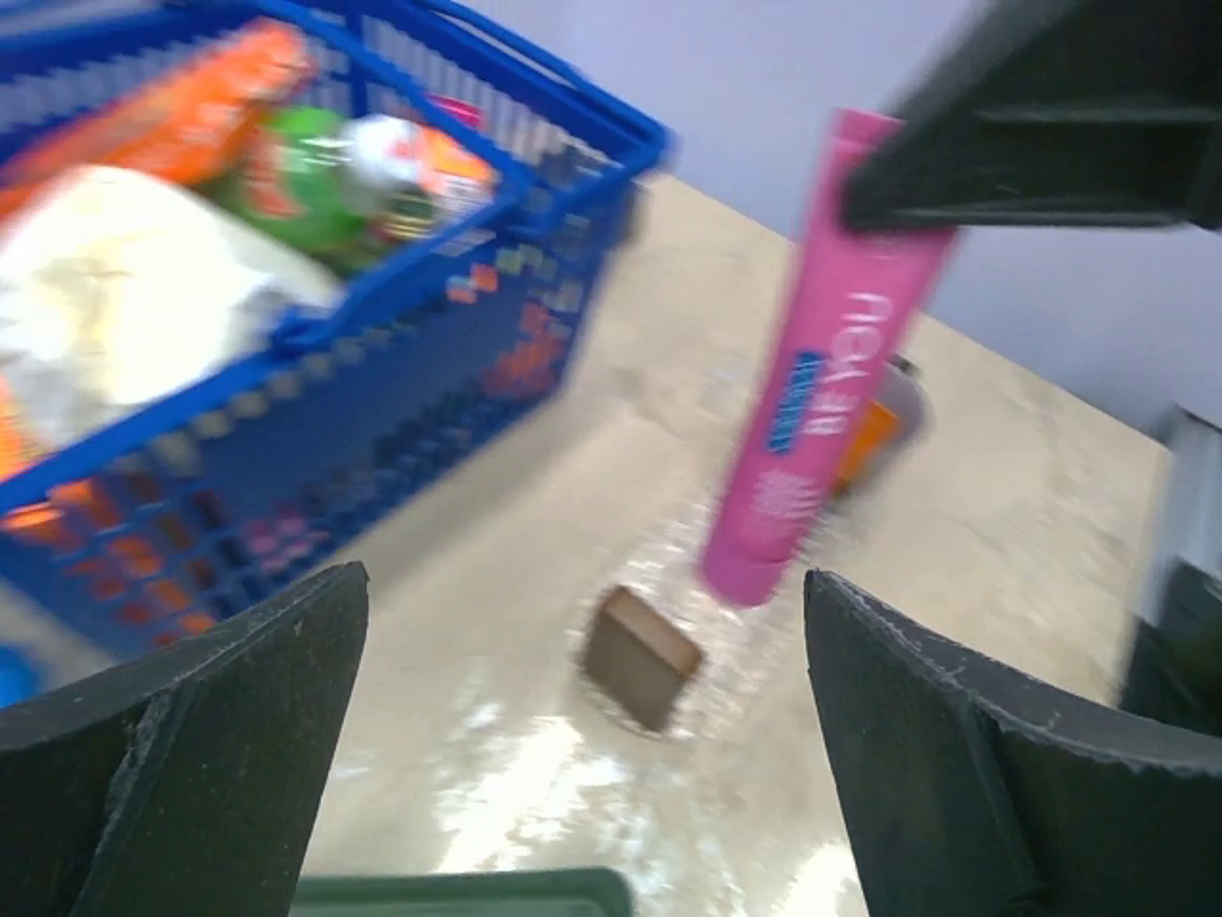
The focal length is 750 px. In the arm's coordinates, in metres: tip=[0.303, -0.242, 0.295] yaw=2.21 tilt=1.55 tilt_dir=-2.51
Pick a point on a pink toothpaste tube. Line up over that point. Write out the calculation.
Pink toothpaste tube: at (860, 287)
Spot straight below the gripper: (529, 862)
Error right in the picture: about 0.066 m
Error up in the picture: about 0.078 m
Picture right, in the arm's axes = (cos(yaw), sin(yaw)) = (cos(2.21), sin(2.21)) = (-0.597, 0.803)
Picture up, in the arm's axes = (-sin(yaw), cos(yaw)) = (-0.803, -0.597)
Move = error right * picture right + error up * picture up = 0.066 * (-0.597, 0.803) + 0.078 * (-0.803, -0.597) = (-0.102, 0.006) m
Goal = tip + move = (0.303, -0.242) + (-0.102, 0.006) = (0.201, -0.236) m
Distance to move = sqrt((-0.102)^2 + 0.006^2) = 0.102 m
Lined up before the move (within 0.02 m)? 0.102 >= 0.02, so no
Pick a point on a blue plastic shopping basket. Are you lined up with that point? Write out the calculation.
Blue plastic shopping basket: at (180, 514)
Spot straight below the gripper: (529, 862)
Error right in the picture: about -0.157 m
Error up in the picture: about 0.108 m
Picture right, in the arm's axes = (cos(yaw), sin(yaw)) = (cos(2.21), sin(2.21)) = (-0.597, 0.803)
Picture up, in the arm's axes = (-sin(yaw), cos(yaw)) = (-0.803, -0.597)
Move = error right * picture right + error up * picture up = -0.157 * (-0.597, 0.803) + 0.108 * (-0.803, -0.597) = (0.007, -0.191) m
Goal = tip + move = (0.303, -0.242) + (0.007, -0.191) = (0.310, -0.433) m
Distance to move = sqrt(0.007^2 + (-0.191)^2) = 0.191 m
Lined up (within 0.02 m)? 0.191 >= 0.02, so no
